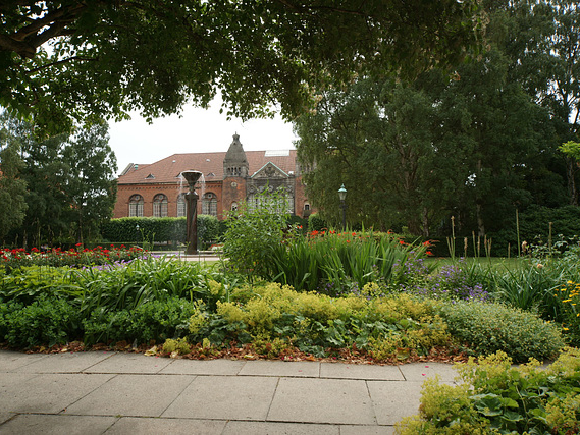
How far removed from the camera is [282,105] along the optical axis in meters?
5.07

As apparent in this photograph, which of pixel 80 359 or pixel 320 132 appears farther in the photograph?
pixel 320 132

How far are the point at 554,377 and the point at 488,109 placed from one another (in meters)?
19.3

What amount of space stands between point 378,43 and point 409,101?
48.3 feet

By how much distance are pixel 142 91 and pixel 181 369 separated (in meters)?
3.60

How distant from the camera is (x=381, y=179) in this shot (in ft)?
63.9

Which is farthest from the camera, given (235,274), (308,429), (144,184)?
(144,184)

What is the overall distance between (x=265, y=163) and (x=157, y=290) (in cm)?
4169

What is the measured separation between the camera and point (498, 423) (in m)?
1.73

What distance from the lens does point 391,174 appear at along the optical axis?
62.1 feet

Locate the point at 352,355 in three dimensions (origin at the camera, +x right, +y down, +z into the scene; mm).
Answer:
(584, 1296, 3627)

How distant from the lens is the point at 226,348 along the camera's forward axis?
3766 mm

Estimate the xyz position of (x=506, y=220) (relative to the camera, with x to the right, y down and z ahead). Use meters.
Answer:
(10.85, 0.15, 19.53)

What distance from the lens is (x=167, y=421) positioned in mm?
2329

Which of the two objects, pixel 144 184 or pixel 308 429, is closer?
pixel 308 429

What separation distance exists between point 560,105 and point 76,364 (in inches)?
1043

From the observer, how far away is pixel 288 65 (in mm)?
4735

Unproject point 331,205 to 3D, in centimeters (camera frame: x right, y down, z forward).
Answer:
(216, -63, 1993)

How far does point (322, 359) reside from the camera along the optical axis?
3.55 metres

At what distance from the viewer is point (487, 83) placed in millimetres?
18264

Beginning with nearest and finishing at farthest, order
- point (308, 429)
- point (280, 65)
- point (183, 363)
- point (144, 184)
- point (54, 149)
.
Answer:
point (308, 429) → point (183, 363) → point (280, 65) → point (54, 149) → point (144, 184)

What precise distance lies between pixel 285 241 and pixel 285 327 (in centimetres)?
233

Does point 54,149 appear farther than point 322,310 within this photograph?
Yes
